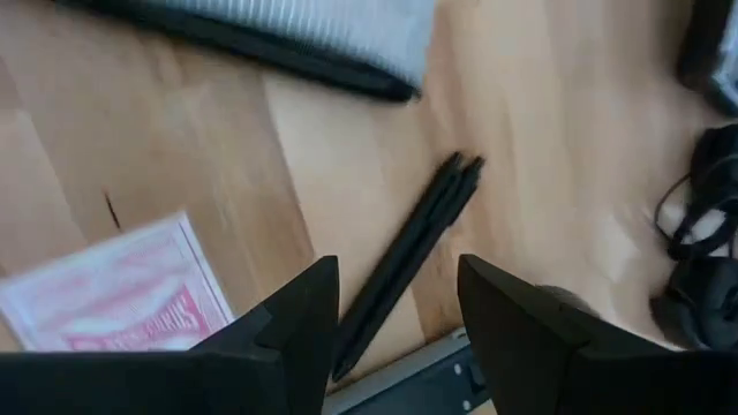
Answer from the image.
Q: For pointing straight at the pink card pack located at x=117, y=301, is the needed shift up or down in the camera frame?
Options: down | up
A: down
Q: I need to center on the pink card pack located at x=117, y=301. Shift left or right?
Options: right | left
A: left
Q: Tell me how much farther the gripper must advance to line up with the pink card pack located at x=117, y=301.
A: 2.4 centimeters
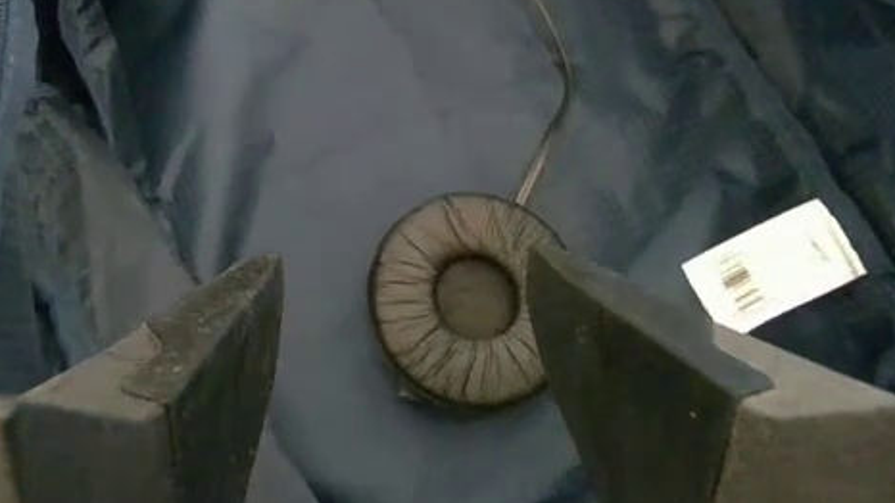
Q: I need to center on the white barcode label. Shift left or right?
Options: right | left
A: right
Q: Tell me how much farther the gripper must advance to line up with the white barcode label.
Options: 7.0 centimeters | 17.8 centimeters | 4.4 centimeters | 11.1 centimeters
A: 11.1 centimeters
